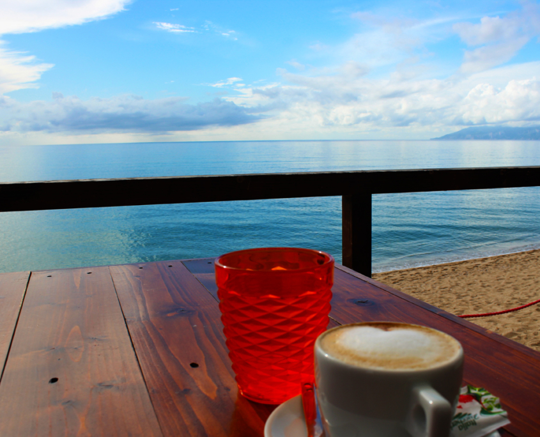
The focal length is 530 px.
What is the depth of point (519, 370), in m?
0.390
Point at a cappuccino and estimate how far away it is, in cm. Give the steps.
Location: (390, 346)
Opposite edges: (320, 342), (459, 350)
Size in the image = √((459 - 320)² + (350 - 342)²) = 139 px
Actual size ≈ 8.0 cm
Distance from the camera = focal length · actual size / size in the image = 530 · 8.0 / 139 = 30.5 cm
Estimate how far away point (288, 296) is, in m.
0.347
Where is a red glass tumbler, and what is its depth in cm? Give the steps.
Location: (274, 316)
Opposite edges: (268, 403), (278, 247)
Size in the image = √((278 - 268)² + (403 - 247)²) = 156 px
Actual size ≈ 10.5 cm
Distance from the camera = focal length · actual size / size in the image = 530 · 10.5 / 156 = 35.7 cm
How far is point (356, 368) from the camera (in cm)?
29.0
